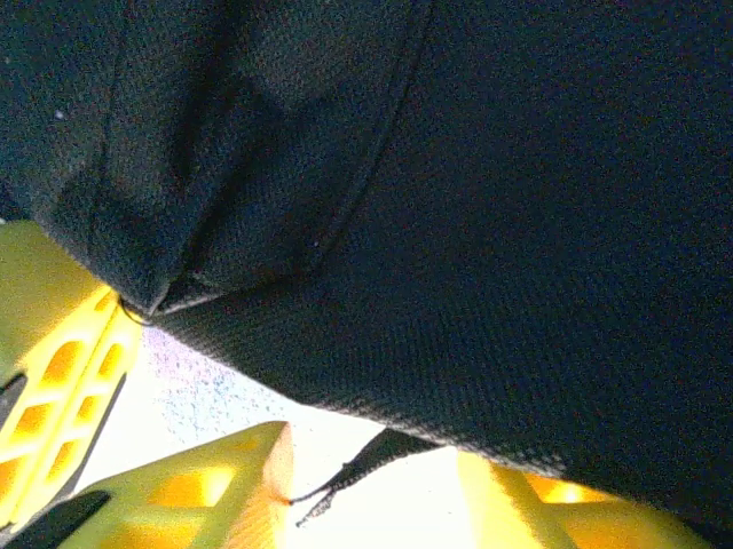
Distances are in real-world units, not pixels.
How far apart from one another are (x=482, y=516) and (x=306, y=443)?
16.7cm

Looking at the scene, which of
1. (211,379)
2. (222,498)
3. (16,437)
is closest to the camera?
(222,498)

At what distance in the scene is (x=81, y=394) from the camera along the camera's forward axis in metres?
0.10

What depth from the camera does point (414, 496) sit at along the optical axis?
0.20 meters

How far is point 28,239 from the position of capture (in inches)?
3.48

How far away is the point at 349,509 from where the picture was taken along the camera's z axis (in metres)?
0.22

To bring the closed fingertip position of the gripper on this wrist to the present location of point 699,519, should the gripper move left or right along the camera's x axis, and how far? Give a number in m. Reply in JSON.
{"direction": "right", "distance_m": 0.039}

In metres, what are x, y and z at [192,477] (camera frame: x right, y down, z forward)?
(-0.028, 0.032, 0.071)

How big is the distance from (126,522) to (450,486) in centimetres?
15.4

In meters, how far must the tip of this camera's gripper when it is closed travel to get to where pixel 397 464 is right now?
0.12

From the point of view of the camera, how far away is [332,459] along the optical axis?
0.723ft

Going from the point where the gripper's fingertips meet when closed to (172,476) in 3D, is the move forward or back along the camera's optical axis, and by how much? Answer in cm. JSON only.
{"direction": "back", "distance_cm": 2.3}

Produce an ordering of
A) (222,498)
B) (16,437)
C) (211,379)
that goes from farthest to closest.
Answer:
(211,379) → (16,437) → (222,498)

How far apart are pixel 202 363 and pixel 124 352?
0.523 ft

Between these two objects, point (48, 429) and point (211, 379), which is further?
point (211, 379)

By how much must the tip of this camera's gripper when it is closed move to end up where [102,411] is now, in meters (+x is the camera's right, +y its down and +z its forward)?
(-0.070, -0.001, 0.021)

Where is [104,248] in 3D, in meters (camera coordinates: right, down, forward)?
(-0.051, -0.006, 0.087)

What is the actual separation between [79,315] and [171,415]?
0.771ft

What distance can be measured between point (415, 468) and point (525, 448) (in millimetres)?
140

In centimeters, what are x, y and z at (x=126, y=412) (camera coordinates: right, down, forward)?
(-17.8, 9.8, 32.8)

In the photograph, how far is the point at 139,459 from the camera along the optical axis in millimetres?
329

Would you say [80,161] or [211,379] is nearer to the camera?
[80,161]

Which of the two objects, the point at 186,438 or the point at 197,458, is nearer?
the point at 197,458

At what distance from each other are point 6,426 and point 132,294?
0.098ft

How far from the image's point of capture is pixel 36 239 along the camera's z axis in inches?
3.53

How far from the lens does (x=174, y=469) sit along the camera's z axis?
0.07 meters

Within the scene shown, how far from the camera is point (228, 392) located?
257mm
